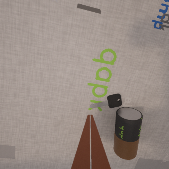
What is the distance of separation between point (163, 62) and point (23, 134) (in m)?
0.217

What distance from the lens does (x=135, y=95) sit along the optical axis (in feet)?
0.533

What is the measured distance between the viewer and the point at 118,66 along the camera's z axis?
0.149 meters

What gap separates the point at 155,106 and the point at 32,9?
0.197 m

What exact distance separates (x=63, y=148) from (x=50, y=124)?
48mm

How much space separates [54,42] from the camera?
139 mm

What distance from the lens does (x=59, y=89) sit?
0.514 feet

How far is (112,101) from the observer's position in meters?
0.161

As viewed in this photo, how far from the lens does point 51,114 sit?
168 millimetres

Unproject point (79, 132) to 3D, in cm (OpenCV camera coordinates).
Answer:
(-0.8, 7.3, 17.9)

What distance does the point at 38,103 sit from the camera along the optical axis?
162mm

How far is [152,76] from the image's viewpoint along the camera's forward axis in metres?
0.155

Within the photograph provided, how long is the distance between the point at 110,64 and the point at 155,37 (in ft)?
0.206

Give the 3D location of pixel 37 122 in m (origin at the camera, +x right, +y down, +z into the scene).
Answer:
(-0.066, 0.053, 0.171)

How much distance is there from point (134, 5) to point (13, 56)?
14.9 centimetres

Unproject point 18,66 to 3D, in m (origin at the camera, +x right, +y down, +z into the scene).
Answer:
(-0.078, -0.021, 0.146)

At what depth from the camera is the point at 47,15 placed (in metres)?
0.130
